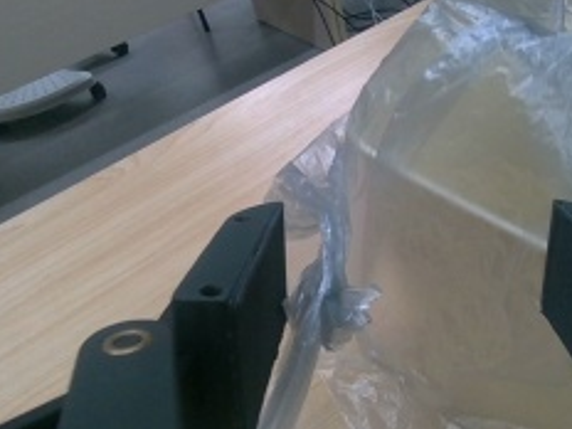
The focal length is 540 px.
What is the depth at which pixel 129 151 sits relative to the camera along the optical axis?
1.630m

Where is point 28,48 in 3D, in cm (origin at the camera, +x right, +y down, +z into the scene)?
(-58.9, -38.6, 132.8)

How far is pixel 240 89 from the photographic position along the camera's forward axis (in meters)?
1.744

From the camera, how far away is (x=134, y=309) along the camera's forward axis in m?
0.332

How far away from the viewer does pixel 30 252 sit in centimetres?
39.9

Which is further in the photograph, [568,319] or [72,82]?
[72,82]

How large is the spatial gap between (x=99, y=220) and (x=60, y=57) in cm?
111.8

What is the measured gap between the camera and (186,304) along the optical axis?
7.2 centimetres

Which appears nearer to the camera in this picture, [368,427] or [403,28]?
[368,427]

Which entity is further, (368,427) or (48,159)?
(48,159)

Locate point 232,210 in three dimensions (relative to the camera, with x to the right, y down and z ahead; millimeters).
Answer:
(-35, -3, 377)

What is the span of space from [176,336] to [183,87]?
6.112ft

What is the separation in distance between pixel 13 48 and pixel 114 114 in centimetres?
51.2

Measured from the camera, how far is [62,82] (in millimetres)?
1860

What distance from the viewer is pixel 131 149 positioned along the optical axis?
164.2 cm

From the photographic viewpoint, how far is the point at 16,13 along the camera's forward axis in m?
1.276

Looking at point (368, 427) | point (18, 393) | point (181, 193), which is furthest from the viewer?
point (181, 193)

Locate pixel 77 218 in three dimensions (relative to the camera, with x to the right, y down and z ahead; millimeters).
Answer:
(-150, 3, 417)

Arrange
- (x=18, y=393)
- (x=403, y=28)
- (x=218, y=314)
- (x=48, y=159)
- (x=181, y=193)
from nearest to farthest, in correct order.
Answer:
(x=218, y=314) → (x=18, y=393) → (x=181, y=193) → (x=403, y=28) → (x=48, y=159)

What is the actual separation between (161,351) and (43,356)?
29.2 centimetres

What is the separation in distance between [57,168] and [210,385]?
5.608ft

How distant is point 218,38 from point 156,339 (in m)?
2.131

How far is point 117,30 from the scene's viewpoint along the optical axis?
140.5cm
